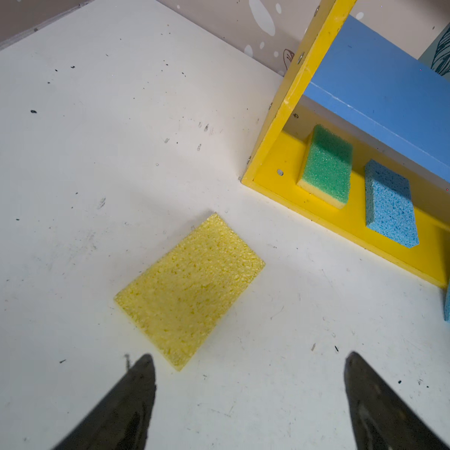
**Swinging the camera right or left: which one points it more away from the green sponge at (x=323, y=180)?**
left

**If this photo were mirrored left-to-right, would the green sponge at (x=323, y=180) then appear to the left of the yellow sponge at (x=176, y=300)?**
yes

